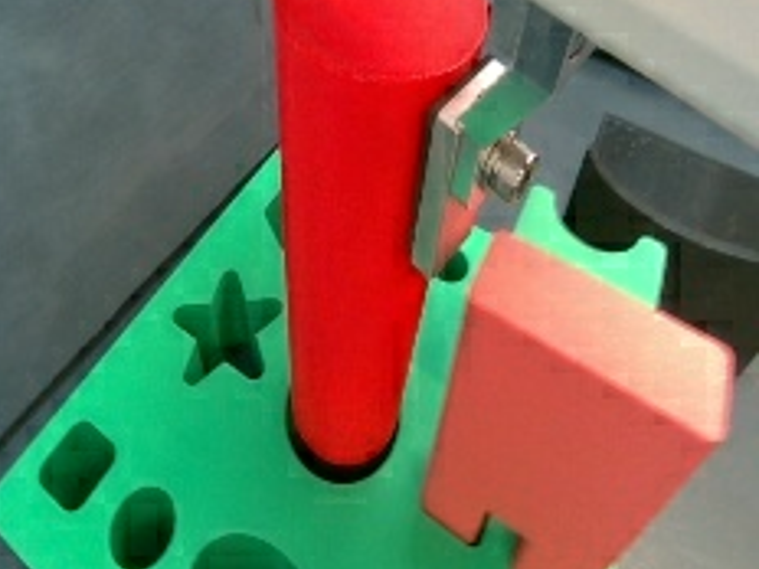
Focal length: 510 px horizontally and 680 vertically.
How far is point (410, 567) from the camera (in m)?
0.199
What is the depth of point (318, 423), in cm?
20.7
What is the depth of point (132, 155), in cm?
33.6
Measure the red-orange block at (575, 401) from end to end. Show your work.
Real size ≈ 7.5 cm
Opposite edges: (510, 525), (630, 300)
Size in the image = √((630 − 510)² + (525 − 300)²) = 255 px
